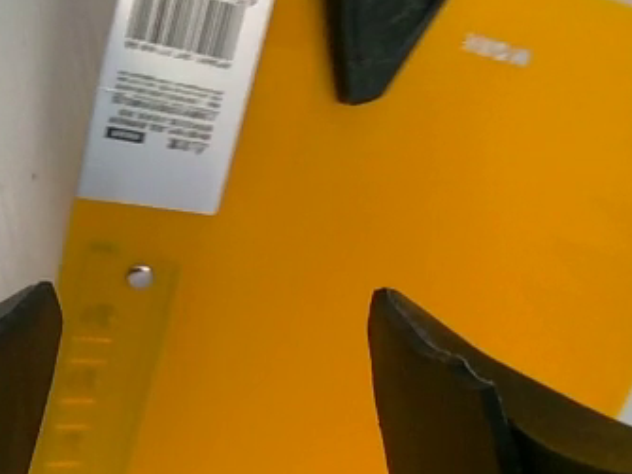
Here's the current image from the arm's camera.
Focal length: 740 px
<question>If grasping right here misses the folder, should the retry be further to the left or right in the camera view?</question>
<answer>Right.</answer>
<question>Which side of the image, right or left, is farther from the folder?</question>
<answer>Left.</answer>
